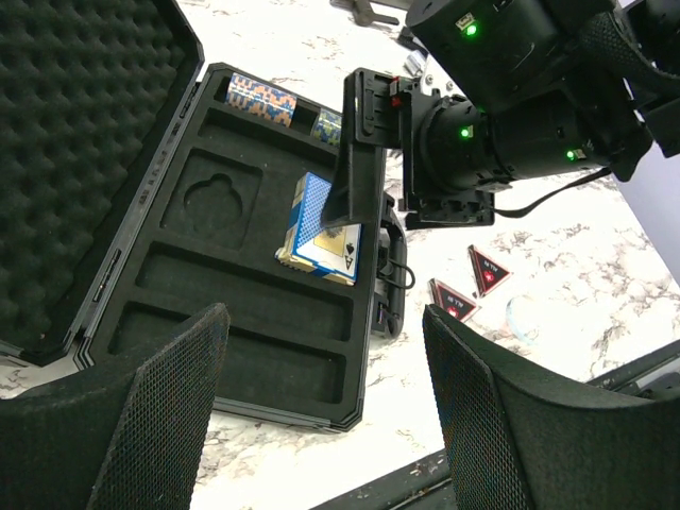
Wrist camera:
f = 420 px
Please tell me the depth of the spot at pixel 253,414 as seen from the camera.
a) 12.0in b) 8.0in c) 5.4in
a) 12.0in

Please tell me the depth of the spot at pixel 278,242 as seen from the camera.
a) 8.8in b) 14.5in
b) 14.5in

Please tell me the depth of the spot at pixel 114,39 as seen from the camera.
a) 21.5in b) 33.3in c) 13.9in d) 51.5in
c) 13.9in

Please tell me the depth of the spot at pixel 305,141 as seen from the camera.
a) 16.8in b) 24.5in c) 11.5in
a) 16.8in

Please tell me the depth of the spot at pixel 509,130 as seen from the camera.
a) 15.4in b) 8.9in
b) 8.9in

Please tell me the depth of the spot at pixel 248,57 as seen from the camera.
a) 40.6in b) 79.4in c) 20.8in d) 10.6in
c) 20.8in

